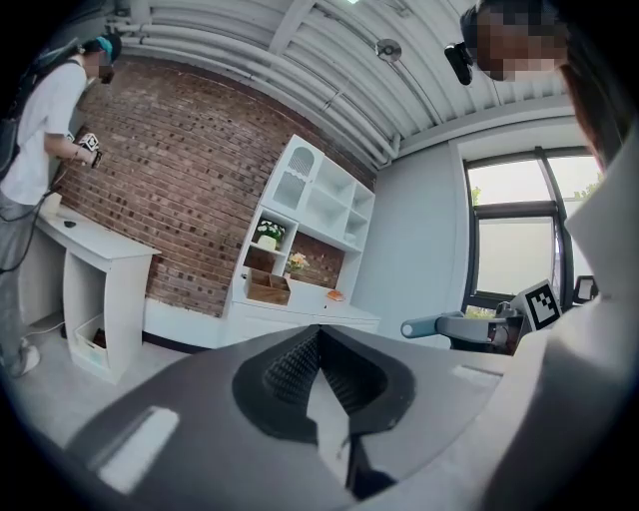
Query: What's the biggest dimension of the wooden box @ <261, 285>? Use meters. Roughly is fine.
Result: 0.20
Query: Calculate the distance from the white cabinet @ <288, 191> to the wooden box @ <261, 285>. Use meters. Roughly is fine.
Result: 0.70
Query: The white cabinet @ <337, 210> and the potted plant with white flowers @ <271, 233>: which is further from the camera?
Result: white cabinet
